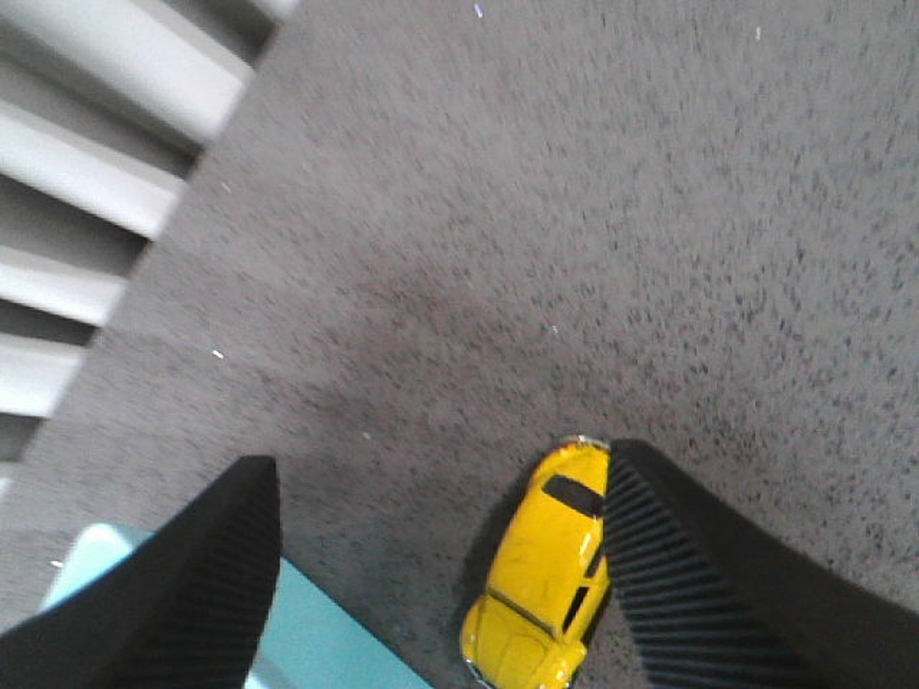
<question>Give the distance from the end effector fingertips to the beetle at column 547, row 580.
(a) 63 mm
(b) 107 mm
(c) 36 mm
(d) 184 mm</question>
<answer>d</answer>
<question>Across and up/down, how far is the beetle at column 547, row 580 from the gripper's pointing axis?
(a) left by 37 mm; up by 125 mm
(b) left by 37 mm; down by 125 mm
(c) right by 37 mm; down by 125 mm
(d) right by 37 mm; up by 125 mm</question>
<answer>c</answer>
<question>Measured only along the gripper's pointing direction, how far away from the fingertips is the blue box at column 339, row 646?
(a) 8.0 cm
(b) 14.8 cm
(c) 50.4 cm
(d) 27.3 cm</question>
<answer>b</answer>
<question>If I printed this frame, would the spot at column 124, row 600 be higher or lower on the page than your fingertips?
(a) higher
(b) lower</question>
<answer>b</answer>
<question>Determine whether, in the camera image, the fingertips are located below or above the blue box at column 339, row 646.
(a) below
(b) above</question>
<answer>b</answer>
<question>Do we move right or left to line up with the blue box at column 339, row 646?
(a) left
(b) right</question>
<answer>a</answer>
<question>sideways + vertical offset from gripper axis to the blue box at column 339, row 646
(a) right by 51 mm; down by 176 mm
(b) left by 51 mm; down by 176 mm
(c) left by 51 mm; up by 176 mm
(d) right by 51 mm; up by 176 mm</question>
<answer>b</answer>
